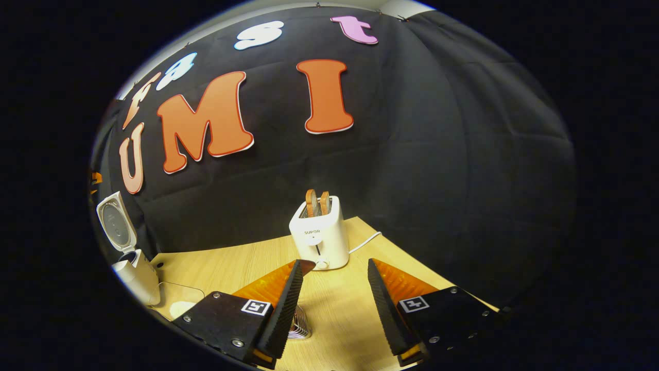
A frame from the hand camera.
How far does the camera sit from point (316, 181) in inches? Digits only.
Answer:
21.5
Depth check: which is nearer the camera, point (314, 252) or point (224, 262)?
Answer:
point (314, 252)
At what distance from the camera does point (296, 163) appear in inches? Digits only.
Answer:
19.7
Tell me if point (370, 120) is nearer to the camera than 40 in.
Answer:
yep
